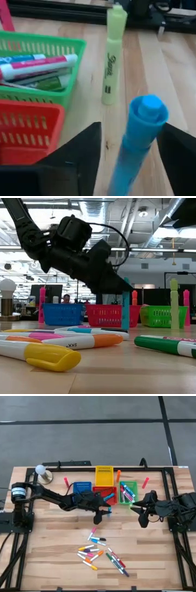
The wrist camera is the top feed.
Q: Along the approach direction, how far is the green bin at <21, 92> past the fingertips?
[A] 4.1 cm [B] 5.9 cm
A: [B] 5.9 cm
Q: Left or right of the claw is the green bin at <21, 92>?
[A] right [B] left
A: [B] left
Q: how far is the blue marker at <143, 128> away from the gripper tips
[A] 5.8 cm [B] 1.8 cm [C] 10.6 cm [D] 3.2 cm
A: [D] 3.2 cm
